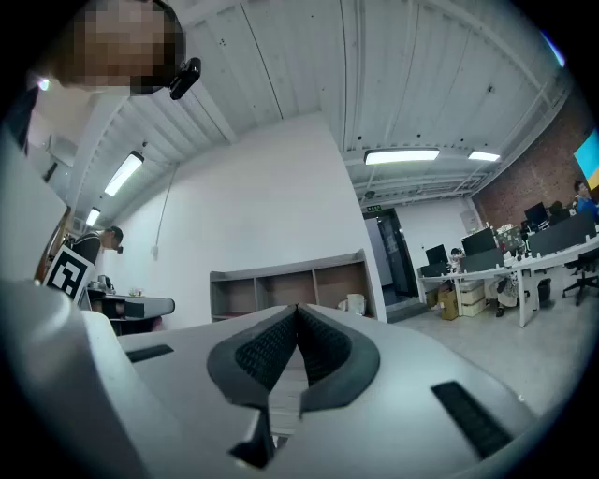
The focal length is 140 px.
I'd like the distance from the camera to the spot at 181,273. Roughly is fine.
About 973 millimeters
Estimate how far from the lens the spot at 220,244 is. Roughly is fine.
About 971 millimeters
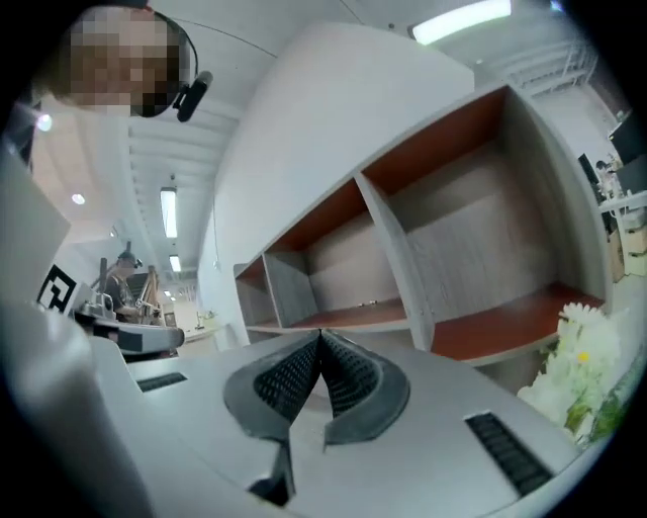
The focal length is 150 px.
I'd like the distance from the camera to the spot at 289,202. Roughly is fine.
About 530 millimeters
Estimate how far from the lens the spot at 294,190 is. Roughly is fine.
About 507 millimeters
